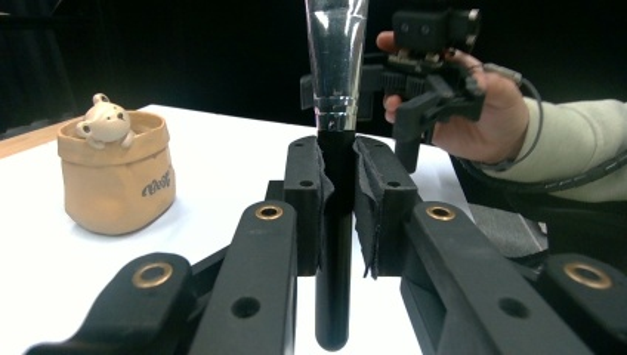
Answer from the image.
Question: How far is the brush seen at <334, 244> from where the picture was taken? Answer in centimeters.
Answer: 9.9 cm, roughly.

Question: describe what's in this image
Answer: A black gripper holds an upright object with a black handle and shiny silver collar over a white table, with a tan container holding a small animal figure on the left and a hand holding a black device on the right.

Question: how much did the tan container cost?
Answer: Can't tell from the photo.

